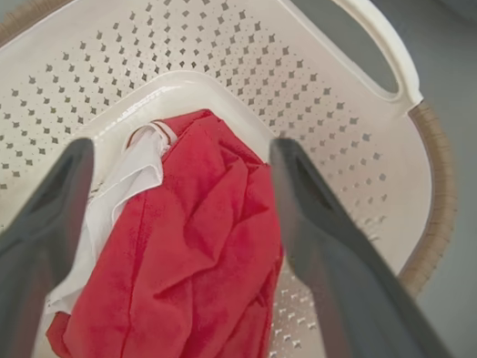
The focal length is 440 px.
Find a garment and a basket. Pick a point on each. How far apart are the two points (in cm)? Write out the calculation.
Garment: at (164, 334), depth ≈ 23.0 cm
Basket: at (167, 34), depth ≈ 31.6 cm
Offset in the image plane ≈ 17.9 cm
Depth offset = 31.6 - 23.0 = 8.6 cm
Total distance = √(offset in the image plane² + depth offset²) = √(17.9² + 8.6²) = 19.9 cm
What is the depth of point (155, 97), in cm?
36.7
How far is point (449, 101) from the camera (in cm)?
41.5
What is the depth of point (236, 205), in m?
0.277
